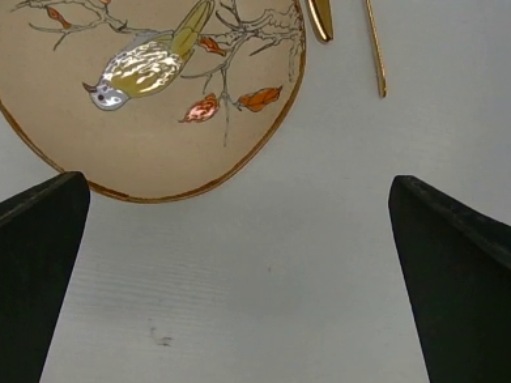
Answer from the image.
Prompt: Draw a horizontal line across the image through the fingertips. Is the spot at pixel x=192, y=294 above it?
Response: no

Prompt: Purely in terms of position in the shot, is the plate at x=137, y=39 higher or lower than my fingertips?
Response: higher

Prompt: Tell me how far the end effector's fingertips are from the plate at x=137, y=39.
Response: 21.7 centimetres

